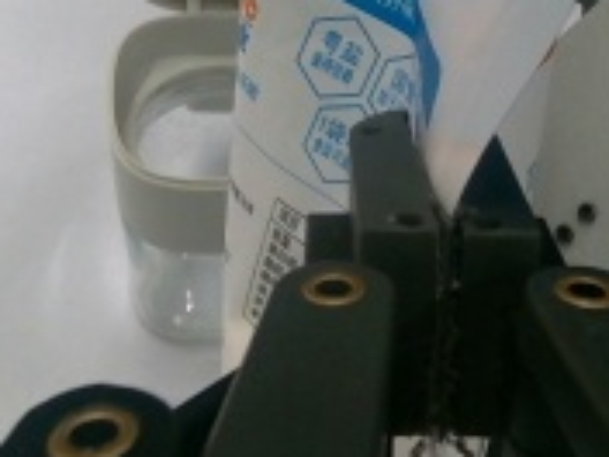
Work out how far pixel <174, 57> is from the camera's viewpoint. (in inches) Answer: about 10.4 in
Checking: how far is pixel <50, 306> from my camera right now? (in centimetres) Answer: about 30.8 cm
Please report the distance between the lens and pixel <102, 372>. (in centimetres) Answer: about 29.5 cm
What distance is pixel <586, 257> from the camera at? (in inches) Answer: about 6.5 in
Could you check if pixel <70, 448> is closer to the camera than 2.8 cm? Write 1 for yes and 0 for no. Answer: 0
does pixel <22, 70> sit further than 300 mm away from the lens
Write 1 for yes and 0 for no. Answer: 1
